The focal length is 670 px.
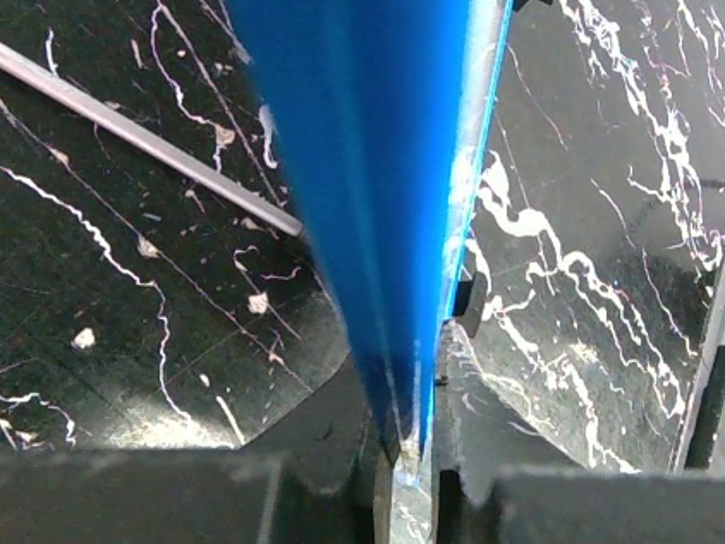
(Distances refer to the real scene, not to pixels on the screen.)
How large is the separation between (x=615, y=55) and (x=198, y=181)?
254 mm

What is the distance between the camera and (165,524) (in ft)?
0.12

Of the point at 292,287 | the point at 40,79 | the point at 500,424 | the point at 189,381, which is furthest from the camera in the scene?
the point at 292,287

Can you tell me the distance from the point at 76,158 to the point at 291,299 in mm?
73

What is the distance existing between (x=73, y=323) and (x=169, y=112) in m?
0.06

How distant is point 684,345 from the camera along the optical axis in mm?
383

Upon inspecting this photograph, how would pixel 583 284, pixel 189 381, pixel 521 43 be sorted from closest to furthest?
pixel 189 381, pixel 521 43, pixel 583 284

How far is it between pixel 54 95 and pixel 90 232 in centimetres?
3.4

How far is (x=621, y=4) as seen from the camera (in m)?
0.35

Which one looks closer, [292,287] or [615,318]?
[292,287]

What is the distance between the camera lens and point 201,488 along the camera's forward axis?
39mm

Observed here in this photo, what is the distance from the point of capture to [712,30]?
430mm

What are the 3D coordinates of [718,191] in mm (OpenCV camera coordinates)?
(238, -53, 425)

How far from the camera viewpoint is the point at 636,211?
35.0 cm

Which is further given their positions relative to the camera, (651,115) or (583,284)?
(651,115)

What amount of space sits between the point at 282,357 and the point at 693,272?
295mm

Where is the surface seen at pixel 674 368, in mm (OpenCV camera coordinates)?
(178, 55, 373)

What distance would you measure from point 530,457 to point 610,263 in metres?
0.28

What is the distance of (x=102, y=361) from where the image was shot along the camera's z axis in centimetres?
17.3

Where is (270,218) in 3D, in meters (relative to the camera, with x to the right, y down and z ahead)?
(-0.027, -0.016, 0.202)

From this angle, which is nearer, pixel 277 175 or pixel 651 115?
pixel 277 175

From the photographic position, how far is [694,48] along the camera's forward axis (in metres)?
0.41

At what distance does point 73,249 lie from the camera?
0.17 meters
